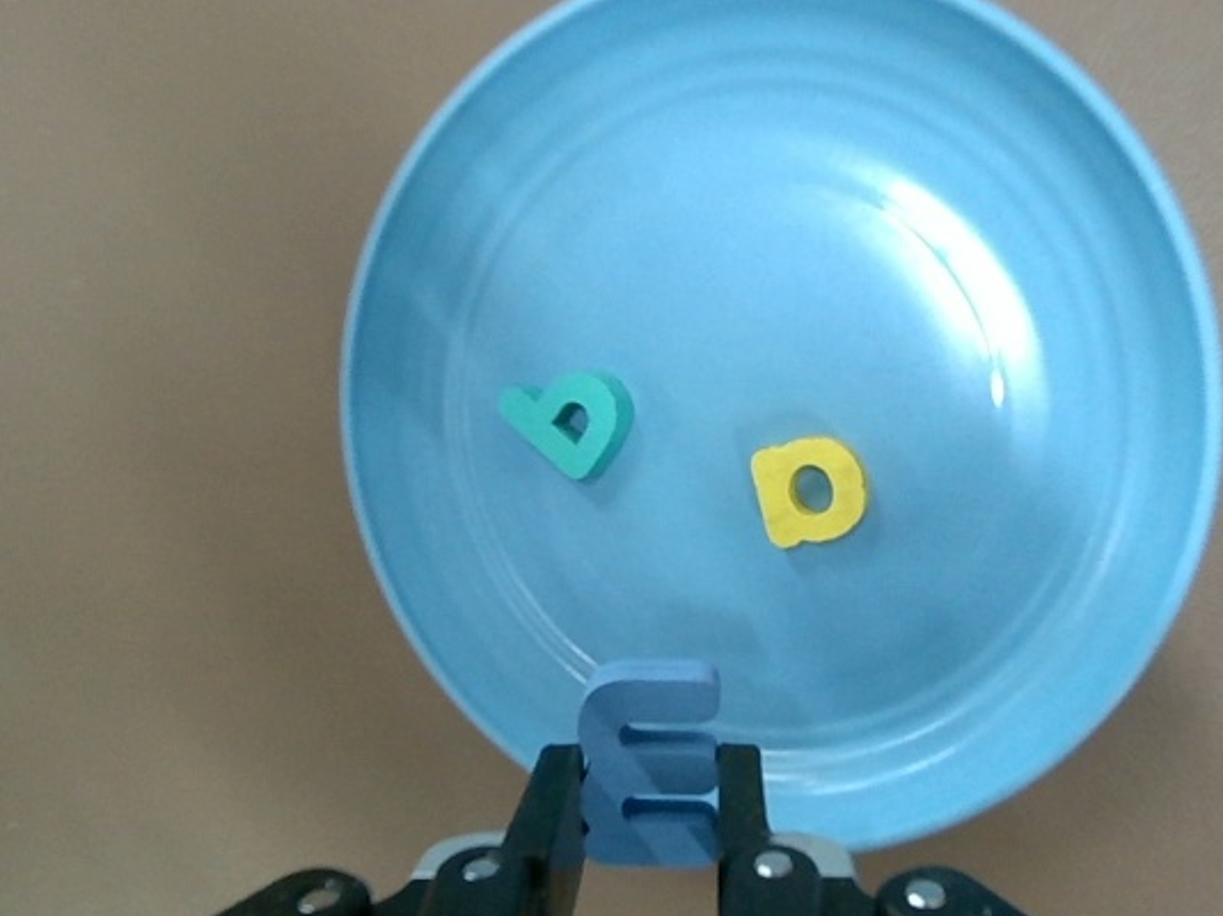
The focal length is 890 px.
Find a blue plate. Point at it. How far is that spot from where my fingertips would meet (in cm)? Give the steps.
Where the fingertips would meet: at (647, 796), depth ≈ 16.4 cm
Blue plate: at (791, 188), depth ≈ 20.4 cm
Ahead = object depth - fingertip depth = 20.4 - 16.4 = 4.0 cm
Right of the fingertips ≈ 3.1 cm
Down from the fingertips ≈ -12.5 cm
Distance = √(ahead² + right² + down²) = √(4.0² + 3.1² + (-12.5)²) = 13.5 cm
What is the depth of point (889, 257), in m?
0.200
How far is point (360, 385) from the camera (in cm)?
22.1
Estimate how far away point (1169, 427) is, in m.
0.175
